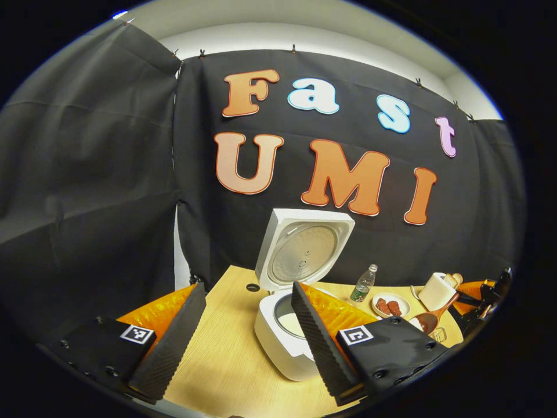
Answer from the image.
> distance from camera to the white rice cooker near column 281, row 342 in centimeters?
Roughly 28.4 centimetres from the viewpoint.
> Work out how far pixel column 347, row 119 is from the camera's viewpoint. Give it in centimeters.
Roughly 68.6 centimetres.
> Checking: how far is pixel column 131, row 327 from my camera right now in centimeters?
Approximately 5.1 centimetres.
